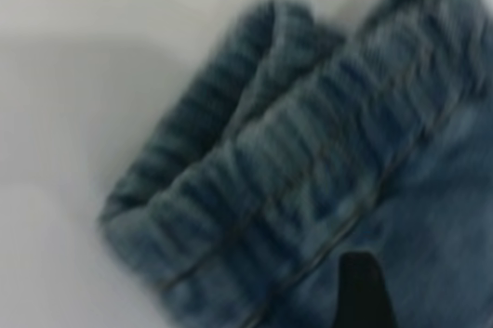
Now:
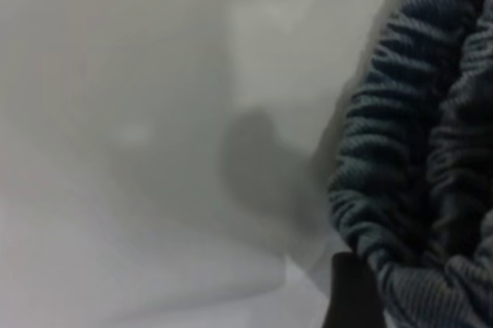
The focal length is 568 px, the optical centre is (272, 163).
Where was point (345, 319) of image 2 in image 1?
on the gripper
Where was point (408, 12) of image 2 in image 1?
[234, 84]
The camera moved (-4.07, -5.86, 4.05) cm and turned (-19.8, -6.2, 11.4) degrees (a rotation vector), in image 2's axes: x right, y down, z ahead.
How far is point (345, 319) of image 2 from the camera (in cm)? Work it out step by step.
In image 1: it moves with the camera, so can't triangulate
Depth by eye ≈ 9.7 cm
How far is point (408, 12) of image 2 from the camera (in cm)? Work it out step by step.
In image 1: (234, 84)
Lens distortion: small
Corrected for the turn = (234, 84) rotated by (19.8, 6.2, -11.4) degrees = (257, -129)
Shift in x = 257 - 408 = -151 px
Pixels from centre = 257 - 272 = -15 px
Depth = (focal length * move right - pixels from centre * move ahead) / shift = (568 * (-4.07) - (-15) * 4.05) / (-151) = (-2311.76 - (-60.75)) / (-151) = -2251.01 / (-151) = 14.9 cm
